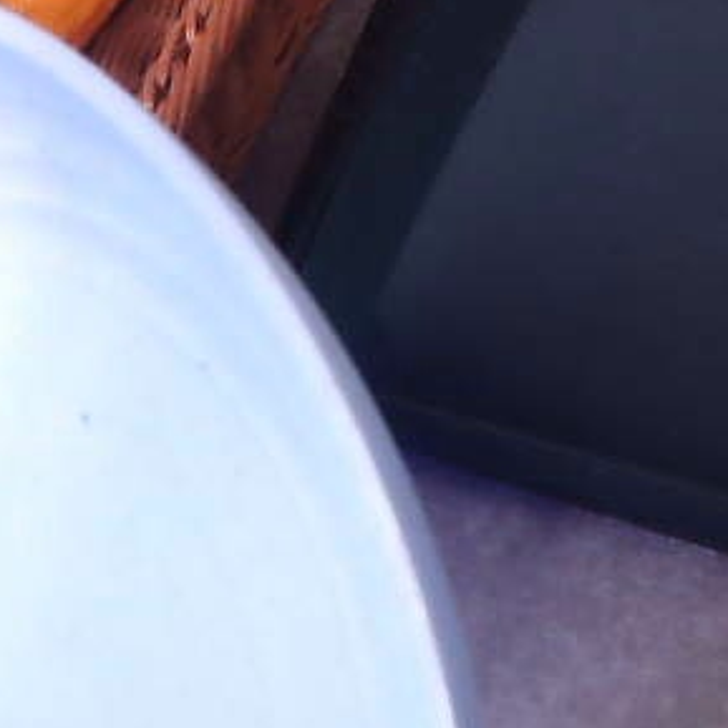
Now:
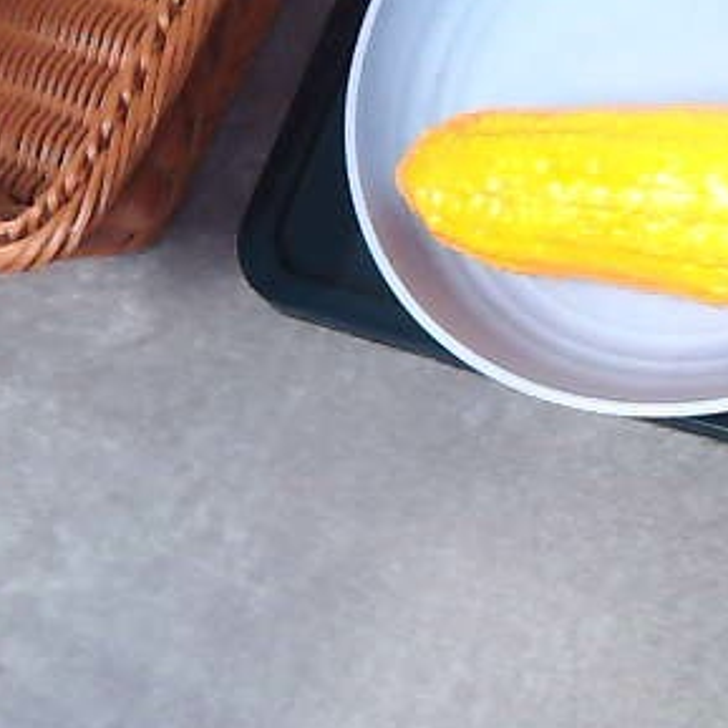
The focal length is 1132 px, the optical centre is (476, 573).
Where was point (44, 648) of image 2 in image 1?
out of view
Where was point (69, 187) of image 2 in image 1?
hidden
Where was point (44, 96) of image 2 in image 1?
hidden
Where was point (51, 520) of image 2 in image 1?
hidden
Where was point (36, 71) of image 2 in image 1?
hidden
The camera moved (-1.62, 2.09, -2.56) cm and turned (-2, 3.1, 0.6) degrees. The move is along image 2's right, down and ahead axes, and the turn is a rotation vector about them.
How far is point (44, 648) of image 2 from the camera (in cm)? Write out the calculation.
Match in image 1: out of view, so can't triangulate
Depth ≈ 36.0 cm
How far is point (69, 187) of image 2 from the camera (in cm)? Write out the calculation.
Match in image 1: hidden, so can't triangulate
Depth ≈ 33.0 cm
